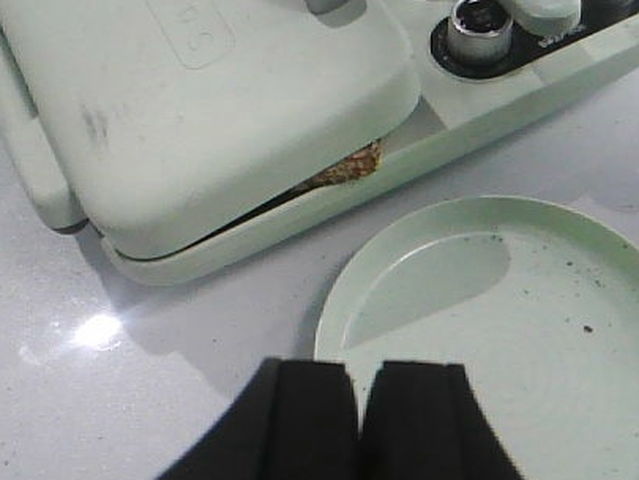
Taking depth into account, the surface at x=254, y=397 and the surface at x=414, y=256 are twelve inches apart.
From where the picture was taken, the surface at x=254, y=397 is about four inches away.
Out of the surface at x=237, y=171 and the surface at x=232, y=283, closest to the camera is the surface at x=237, y=171.
